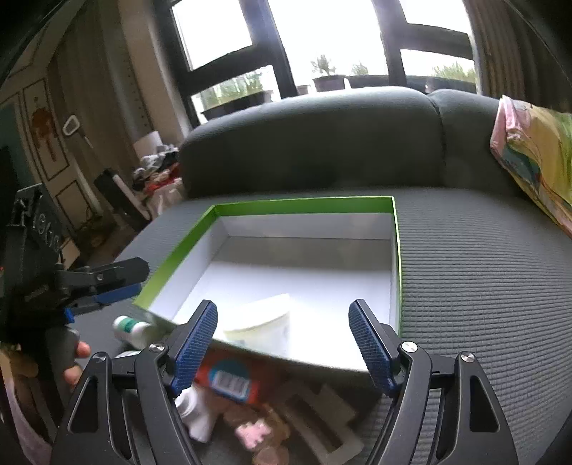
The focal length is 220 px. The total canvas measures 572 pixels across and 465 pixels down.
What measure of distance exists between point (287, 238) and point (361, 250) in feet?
0.39

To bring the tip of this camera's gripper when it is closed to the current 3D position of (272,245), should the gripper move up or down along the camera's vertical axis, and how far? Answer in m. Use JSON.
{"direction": "up", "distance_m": 0.035}

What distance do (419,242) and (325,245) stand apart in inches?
5.45

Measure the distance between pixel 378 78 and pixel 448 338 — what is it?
1.20 metres

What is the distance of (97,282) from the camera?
10.7 centimetres

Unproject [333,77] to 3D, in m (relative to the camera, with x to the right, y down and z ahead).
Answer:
(0.263, -0.908, 0.932)

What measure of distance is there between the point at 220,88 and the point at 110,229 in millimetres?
1825

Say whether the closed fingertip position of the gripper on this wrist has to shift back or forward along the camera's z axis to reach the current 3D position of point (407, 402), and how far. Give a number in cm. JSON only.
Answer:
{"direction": "back", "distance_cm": 8.3}

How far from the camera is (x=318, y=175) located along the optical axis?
19.55 inches

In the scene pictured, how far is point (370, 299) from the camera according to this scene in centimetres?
22.4

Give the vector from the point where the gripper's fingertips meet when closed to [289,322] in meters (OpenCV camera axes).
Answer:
(0.003, 0.046, 0.094)

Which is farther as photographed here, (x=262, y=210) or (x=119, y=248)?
(x=119, y=248)

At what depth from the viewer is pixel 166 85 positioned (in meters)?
0.93

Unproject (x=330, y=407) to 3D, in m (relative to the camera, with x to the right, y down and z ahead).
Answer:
(0.034, 0.120, 0.127)

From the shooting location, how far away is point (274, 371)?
148mm

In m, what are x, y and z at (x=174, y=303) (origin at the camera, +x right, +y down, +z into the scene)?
(-0.154, 0.082, 0.272)

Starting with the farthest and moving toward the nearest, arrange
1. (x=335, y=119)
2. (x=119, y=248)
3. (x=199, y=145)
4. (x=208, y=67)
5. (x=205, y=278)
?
1. (x=119, y=248)
2. (x=208, y=67)
3. (x=199, y=145)
4. (x=335, y=119)
5. (x=205, y=278)

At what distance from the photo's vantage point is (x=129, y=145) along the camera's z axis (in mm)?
1091

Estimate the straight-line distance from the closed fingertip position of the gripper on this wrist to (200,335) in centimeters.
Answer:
5.6

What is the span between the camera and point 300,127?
0.47 m

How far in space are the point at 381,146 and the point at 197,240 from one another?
0.41m

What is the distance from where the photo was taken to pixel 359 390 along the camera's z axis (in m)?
0.15

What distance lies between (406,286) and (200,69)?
1.45 metres

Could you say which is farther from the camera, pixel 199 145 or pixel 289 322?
pixel 199 145

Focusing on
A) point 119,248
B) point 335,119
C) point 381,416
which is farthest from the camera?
point 119,248

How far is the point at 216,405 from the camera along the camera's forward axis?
0.485ft

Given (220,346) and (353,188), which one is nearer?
(220,346)
